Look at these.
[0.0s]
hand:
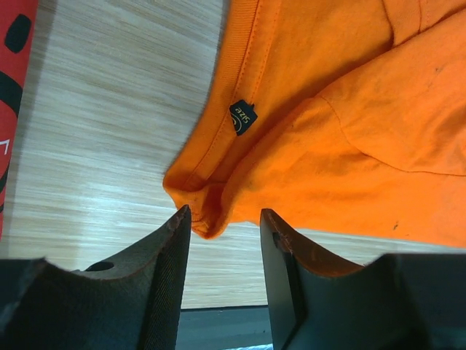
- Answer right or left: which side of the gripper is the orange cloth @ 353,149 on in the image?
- right
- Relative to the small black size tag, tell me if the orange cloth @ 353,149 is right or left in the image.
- right
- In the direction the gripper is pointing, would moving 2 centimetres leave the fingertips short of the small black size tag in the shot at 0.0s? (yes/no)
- yes
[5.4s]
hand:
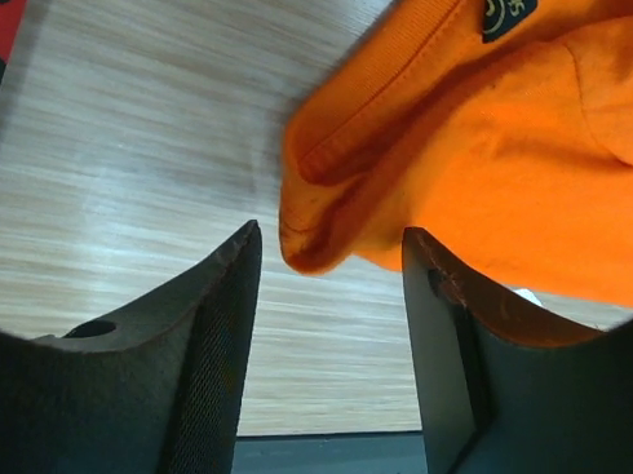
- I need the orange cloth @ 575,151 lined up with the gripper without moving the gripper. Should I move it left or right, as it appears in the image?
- left
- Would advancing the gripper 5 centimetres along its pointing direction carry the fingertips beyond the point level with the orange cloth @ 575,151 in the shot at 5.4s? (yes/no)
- yes
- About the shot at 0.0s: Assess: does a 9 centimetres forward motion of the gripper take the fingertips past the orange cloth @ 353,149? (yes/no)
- yes
